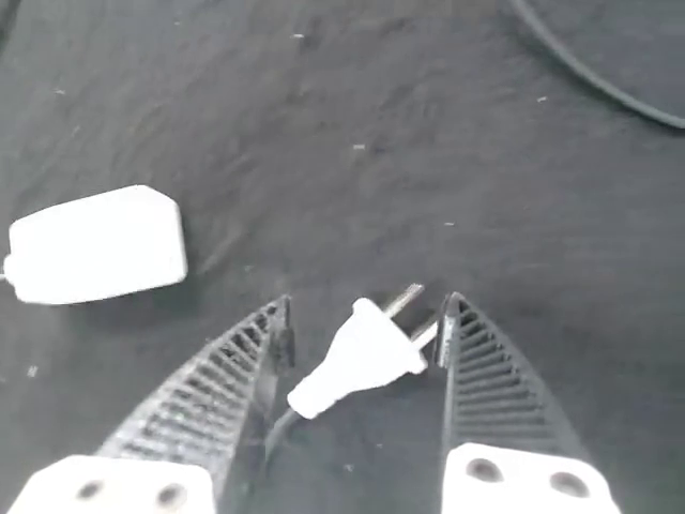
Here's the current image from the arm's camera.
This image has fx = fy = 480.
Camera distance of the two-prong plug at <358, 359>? Relative to the camera, the two-prong plug at <358, 359> sits at a depth of 14.0 centimeters.
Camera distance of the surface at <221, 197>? Relative to the camera, the surface at <221, 197> sits at a depth of 16.4 centimeters.
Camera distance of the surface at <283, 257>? Relative to the camera, the surface at <283, 257> sits at a depth of 15.7 centimeters.
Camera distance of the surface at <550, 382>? Relative to the camera, the surface at <550, 382> sits at a depth of 13.6 centimeters.
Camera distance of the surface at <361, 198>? Relative to the camera, the surface at <361, 198> sits at a depth of 15.5 centimeters.
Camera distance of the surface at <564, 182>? Relative to the camera, the surface at <564, 182> sits at a depth of 14.4 centimeters.
